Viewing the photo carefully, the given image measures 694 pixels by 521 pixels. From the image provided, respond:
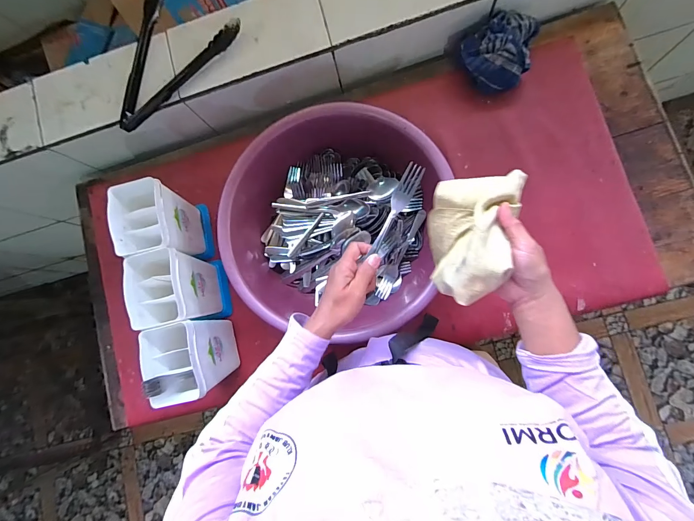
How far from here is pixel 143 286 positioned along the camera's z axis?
0.563m

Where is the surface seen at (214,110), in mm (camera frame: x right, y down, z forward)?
(-272, -307, 684)

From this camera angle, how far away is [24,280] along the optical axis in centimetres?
136.1

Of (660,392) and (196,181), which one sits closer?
(196,181)

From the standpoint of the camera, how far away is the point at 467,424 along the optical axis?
272mm

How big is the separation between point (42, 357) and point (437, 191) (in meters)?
1.867

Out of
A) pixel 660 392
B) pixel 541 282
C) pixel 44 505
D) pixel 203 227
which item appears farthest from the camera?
pixel 44 505

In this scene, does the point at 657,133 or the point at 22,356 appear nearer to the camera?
the point at 657,133

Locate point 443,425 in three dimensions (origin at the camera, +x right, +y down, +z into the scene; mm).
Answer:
(80, 137, 277)

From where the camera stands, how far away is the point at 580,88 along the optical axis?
0.639 metres

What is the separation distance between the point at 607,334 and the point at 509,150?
3.259 ft

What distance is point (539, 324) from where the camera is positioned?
367 millimetres

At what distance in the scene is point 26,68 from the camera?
51.78 inches

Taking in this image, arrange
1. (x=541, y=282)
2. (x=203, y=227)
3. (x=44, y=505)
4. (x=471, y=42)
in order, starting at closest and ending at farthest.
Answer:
(x=541, y=282) → (x=471, y=42) → (x=203, y=227) → (x=44, y=505)

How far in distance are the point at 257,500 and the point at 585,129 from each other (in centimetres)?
75.9

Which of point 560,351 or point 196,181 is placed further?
point 196,181

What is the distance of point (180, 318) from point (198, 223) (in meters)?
0.227

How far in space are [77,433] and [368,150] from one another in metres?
1.707

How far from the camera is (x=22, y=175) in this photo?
1047 millimetres

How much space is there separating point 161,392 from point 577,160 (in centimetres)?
82.7

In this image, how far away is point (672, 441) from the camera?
1206 mm

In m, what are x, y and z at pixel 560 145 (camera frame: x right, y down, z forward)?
(0.397, -0.213, 0.619)

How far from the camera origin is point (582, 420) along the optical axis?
0.343 metres
